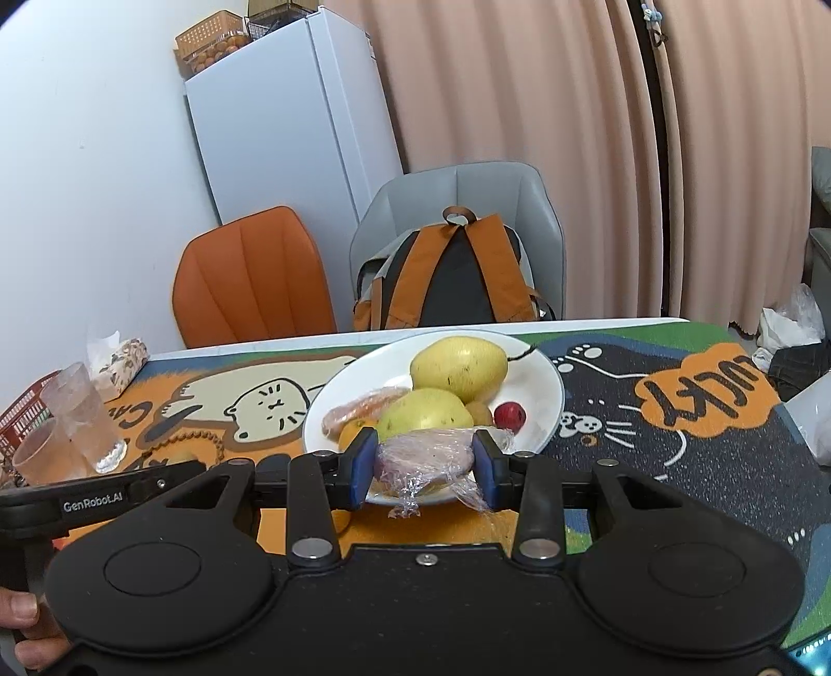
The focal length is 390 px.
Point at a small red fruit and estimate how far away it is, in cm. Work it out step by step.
Pixel: (509, 416)
Edges: (494, 410), (525, 421)
Span in pixels = sqrt((525 - 494)^2 + (421 - 410)^2) = 33 px
Actual span ≈ 2.5 cm
Depth = focal length * actual span / span in pixels = 390 * 2.5 / 33 = 29.5 cm
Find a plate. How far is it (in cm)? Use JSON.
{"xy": [532, 384], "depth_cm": 30.8}
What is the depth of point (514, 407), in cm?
28.2
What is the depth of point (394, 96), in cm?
122.1
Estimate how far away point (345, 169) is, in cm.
97.3
